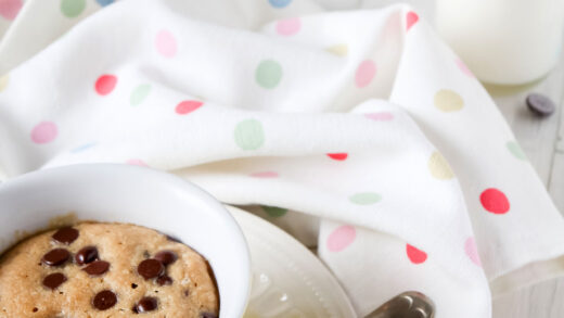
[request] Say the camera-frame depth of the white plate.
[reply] 45.5 centimeters
